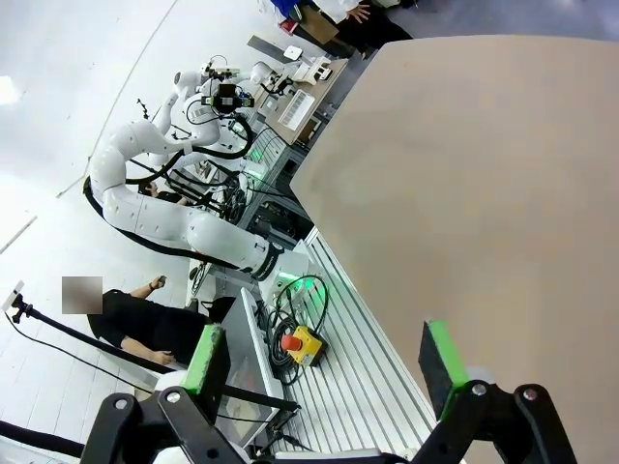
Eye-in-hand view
> The point at (385, 194) is how far from the camera?
[A] 115 centimetres
[B] 69 centimetres
[B]
> The point at (454, 145) is how far from the camera?
[A] 206 centimetres
[B] 392 centimetres
[C] 57 centimetres
[D] 108 centimetres
[C]
> The point at (540, 434) is how far from the camera?
[A] 4 centimetres
[B] 7 centimetres
[B]
> The point at (103, 267) is how far from the camera?
[A] 839 centimetres
[B] 1531 centimetres
[C] 252 centimetres
[D] 459 centimetres
[C]
> The point at (404, 159) is how far from the camera?
[A] 68 centimetres
[B] 26 centimetres
[C] 42 centimetres
[A]
